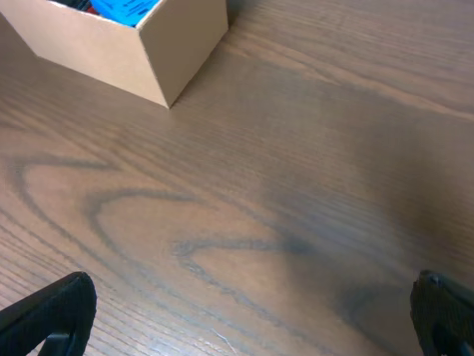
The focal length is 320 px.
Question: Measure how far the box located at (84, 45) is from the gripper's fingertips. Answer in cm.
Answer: 31.2

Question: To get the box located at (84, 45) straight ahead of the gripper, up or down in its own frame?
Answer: up

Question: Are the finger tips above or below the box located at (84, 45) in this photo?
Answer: below

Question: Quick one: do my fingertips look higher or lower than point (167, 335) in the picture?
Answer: higher

